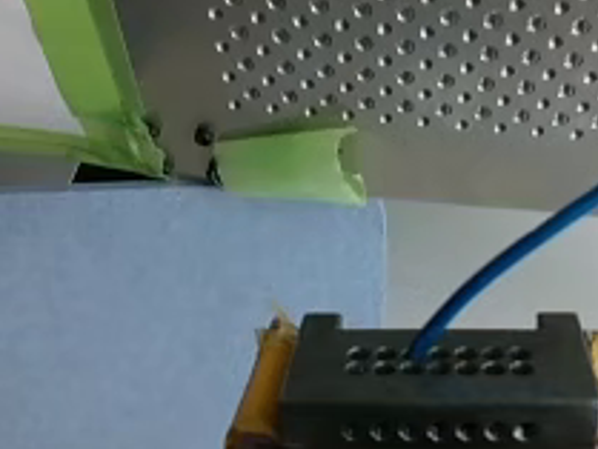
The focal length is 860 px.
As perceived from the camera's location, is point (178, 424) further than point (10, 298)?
Yes

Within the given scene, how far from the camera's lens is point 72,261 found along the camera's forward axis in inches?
22.27

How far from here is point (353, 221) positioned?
0.545m

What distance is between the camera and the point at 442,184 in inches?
19.20

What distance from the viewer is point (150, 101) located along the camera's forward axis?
1.568 feet

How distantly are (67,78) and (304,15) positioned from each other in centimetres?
14.1

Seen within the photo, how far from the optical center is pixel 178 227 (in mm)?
548

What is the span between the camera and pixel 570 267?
0.965 m

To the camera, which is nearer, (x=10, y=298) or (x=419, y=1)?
(x=419, y=1)

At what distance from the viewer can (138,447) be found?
0.712 m

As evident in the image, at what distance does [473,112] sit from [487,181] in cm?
5.6

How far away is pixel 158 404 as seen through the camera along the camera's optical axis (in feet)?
2.208

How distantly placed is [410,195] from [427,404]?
0.405 metres

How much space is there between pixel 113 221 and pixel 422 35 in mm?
236

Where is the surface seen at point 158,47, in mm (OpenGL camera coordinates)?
(-68, 88, -444)

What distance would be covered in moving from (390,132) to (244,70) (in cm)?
8.3

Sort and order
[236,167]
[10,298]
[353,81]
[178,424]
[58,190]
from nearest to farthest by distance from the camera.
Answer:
[353,81], [236,167], [58,190], [10,298], [178,424]

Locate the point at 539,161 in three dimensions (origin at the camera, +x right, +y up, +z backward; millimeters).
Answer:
(130, 35, -458)

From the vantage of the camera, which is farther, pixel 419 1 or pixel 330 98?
pixel 330 98

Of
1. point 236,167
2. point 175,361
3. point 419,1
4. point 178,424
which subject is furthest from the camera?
point 178,424

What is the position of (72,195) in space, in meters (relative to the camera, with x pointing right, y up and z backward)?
(-0.130, 0.017, -0.531)

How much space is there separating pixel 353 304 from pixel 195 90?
0.685 feet

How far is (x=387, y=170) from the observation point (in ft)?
1.599
